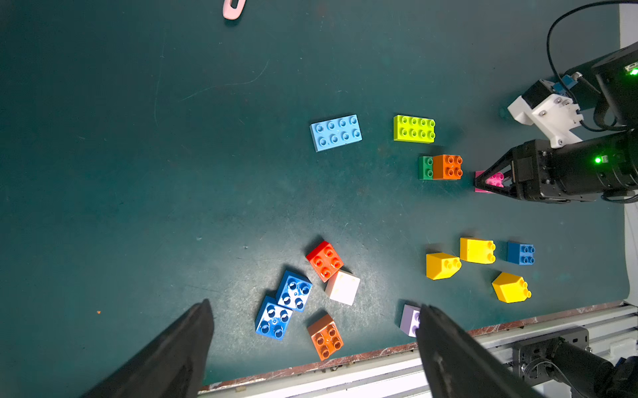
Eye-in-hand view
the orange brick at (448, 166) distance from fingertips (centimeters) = 28.7
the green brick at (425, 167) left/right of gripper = right
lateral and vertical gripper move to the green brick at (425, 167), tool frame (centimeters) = 15.6 right, 2.4 down
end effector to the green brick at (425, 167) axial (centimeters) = 23.4
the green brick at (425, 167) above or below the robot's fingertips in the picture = above
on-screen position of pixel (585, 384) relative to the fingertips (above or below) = below
